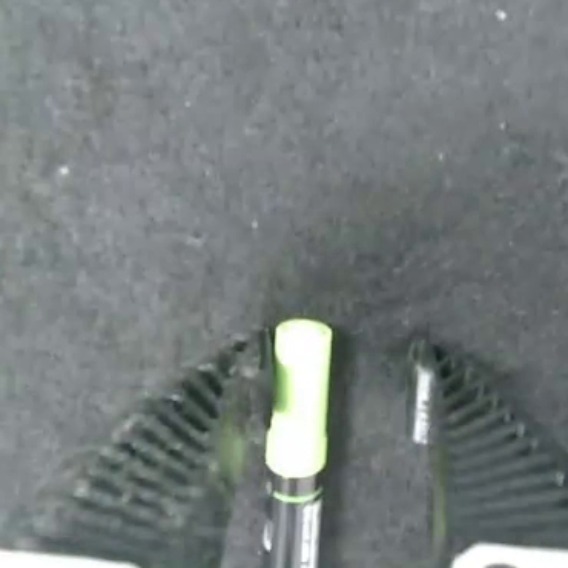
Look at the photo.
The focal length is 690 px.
the lime-green cap major axis length: 2.7cm
sensor-to-lime-green cap distance: 11.7cm
